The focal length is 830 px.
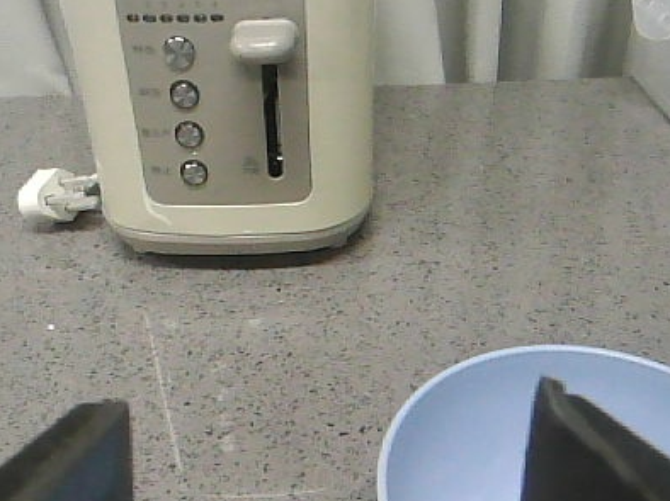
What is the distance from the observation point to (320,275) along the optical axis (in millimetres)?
446

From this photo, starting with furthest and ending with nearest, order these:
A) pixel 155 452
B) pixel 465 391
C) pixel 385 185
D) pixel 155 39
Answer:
pixel 385 185, pixel 155 39, pixel 155 452, pixel 465 391

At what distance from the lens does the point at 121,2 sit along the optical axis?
1.199 feet

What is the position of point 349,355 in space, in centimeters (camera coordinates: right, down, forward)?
(0.7, 5.0, 39.2)

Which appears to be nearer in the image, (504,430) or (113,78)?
(504,430)

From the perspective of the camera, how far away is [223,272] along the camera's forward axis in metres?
0.450

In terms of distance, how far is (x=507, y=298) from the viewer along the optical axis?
42.8 centimetres

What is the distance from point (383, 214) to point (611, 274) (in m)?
0.133

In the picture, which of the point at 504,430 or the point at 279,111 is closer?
the point at 504,430

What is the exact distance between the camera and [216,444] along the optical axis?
0.347m

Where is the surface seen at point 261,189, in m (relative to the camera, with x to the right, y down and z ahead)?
(-0.037, -0.031, 0.417)

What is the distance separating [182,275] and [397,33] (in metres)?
0.297

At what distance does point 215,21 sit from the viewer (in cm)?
36.7

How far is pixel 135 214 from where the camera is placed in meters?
0.429

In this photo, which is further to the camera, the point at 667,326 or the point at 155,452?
the point at 667,326

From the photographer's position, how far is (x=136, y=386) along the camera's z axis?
0.377 m

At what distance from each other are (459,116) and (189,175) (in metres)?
0.265

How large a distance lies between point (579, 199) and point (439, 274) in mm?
120

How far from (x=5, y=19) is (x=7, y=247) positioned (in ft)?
0.766

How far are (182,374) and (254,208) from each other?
0.093m

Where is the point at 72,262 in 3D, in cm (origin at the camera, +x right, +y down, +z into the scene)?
(-14.5, 0.7, 46.0)

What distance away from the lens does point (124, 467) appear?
104 mm

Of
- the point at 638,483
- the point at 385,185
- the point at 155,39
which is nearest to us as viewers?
the point at 638,483
